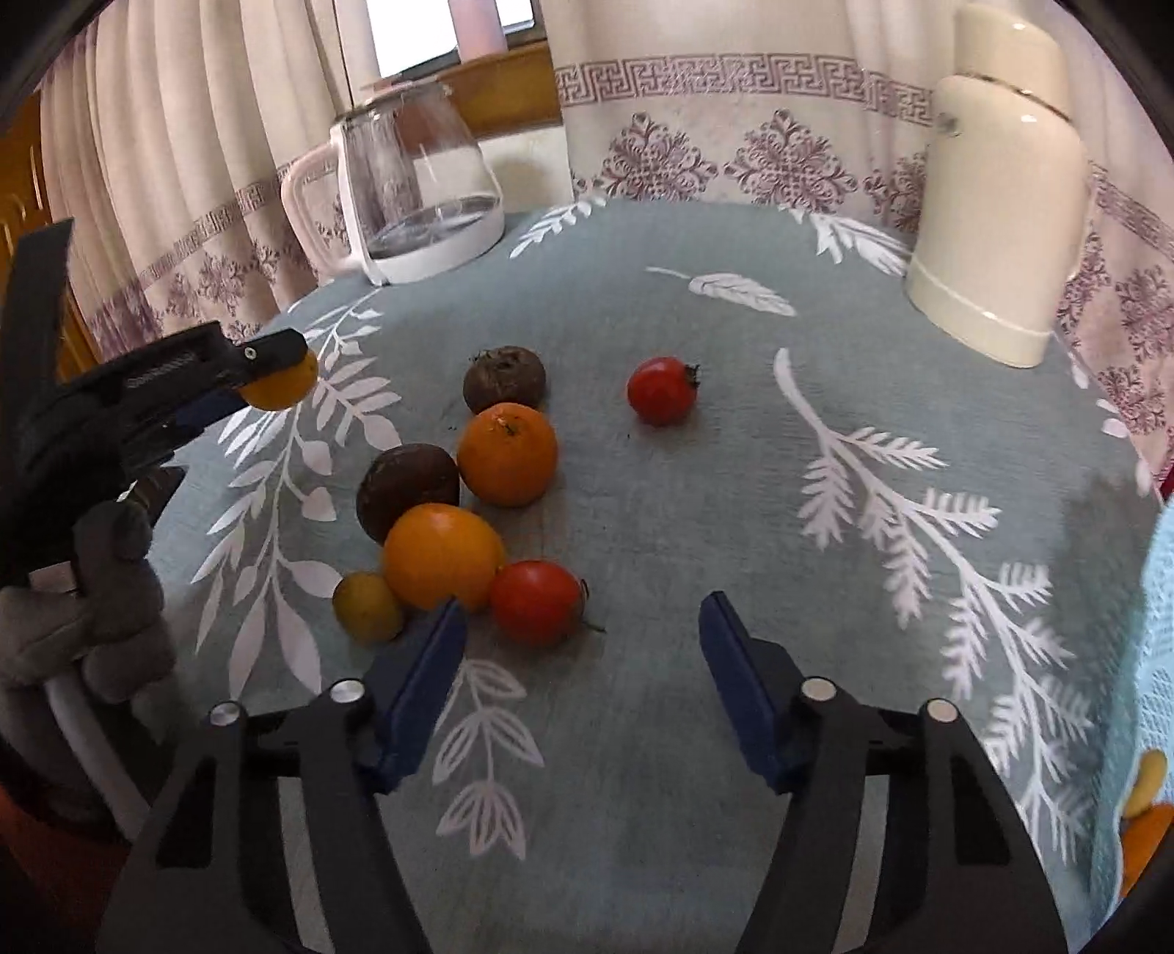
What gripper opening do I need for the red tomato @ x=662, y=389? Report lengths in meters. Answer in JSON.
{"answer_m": 0.029}

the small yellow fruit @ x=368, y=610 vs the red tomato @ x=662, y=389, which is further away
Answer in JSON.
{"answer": "red tomato"}

